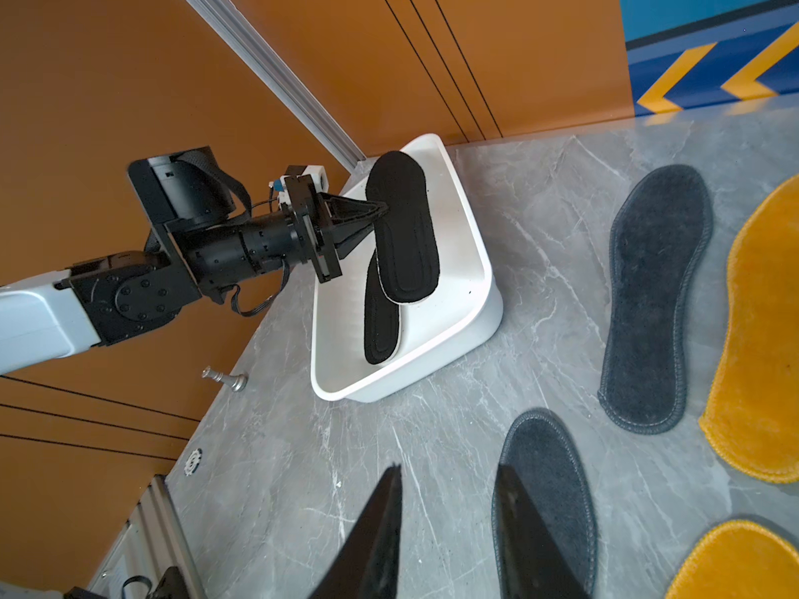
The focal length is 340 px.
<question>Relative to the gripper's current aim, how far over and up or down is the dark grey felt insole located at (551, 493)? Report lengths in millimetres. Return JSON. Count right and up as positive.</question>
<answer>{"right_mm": 84, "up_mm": -177}</answer>
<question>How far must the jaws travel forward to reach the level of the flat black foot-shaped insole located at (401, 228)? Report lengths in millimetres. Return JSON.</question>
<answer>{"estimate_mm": 326}</answer>
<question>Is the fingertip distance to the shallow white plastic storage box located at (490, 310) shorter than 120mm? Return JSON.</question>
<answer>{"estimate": false}</answer>
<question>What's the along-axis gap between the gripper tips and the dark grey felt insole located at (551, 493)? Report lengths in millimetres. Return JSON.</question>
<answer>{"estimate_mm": 119}</answer>
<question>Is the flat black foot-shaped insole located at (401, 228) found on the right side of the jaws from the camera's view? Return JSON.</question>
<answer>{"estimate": false}</answer>
